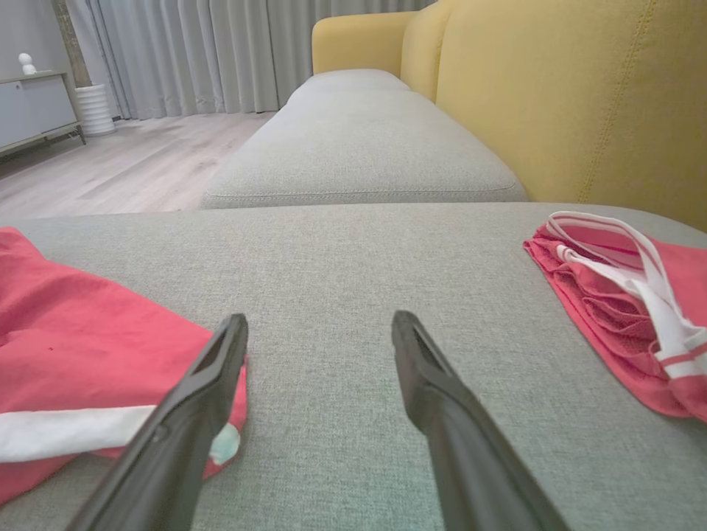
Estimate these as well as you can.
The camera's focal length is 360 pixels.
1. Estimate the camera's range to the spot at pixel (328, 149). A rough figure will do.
~27 inches
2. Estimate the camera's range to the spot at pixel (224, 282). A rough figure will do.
~10 inches
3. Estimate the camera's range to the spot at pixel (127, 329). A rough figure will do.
~8 inches
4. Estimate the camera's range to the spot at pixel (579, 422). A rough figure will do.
~7 inches
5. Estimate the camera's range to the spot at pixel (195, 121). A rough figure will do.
~127 inches
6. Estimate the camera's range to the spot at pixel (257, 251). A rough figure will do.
~12 inches
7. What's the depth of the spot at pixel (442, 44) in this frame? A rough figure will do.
~59 inches
